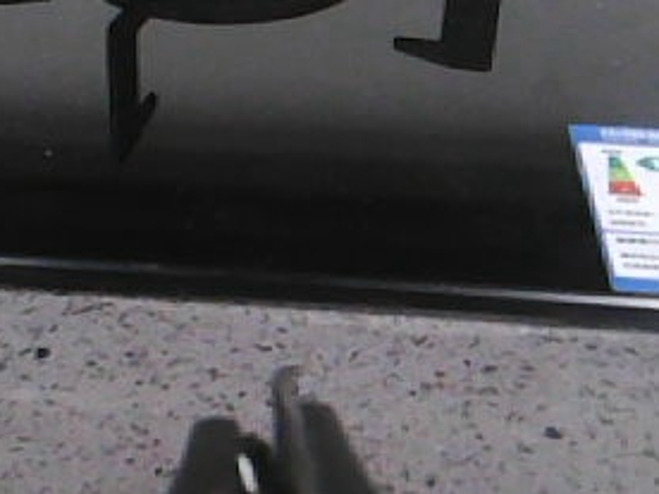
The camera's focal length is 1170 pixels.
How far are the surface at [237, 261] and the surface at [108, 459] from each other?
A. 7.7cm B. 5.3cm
B
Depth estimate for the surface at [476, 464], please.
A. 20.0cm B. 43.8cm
A
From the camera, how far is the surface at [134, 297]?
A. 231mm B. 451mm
A
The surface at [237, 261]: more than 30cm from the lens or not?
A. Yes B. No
B
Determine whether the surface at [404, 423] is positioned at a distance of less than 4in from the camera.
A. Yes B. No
B
